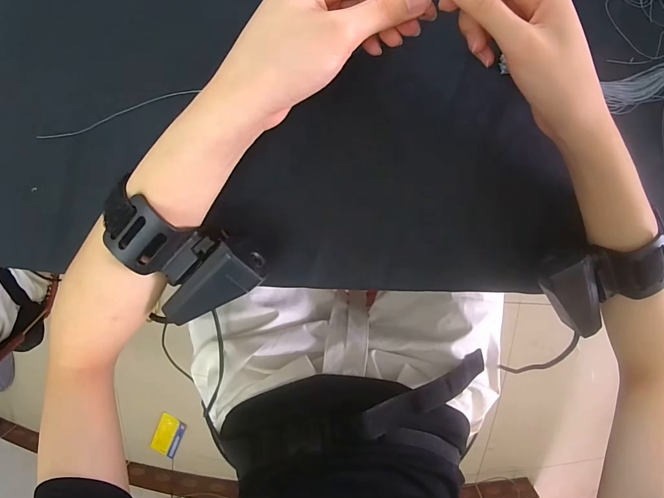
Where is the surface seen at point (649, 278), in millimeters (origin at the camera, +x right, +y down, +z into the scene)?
(194, 17, 186)

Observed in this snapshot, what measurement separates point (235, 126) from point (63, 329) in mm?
162

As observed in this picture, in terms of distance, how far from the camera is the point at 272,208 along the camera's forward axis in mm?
241

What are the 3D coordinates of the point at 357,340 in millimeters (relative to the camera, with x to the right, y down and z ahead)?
(28, 102, 435)

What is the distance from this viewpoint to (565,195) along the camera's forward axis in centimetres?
23.6

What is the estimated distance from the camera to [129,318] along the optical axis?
0.707ft

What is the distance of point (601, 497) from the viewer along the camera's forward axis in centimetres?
19.0

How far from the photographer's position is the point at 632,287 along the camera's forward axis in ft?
0.642

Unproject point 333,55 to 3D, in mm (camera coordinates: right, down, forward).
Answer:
(0, -86, 163)

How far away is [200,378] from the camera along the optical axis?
1.544 feet

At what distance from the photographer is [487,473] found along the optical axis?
3.230ft

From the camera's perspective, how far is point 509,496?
2.904 ft

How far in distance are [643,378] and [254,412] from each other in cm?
37.4

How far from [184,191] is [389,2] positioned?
13.5 centimetres

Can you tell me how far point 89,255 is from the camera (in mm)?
190
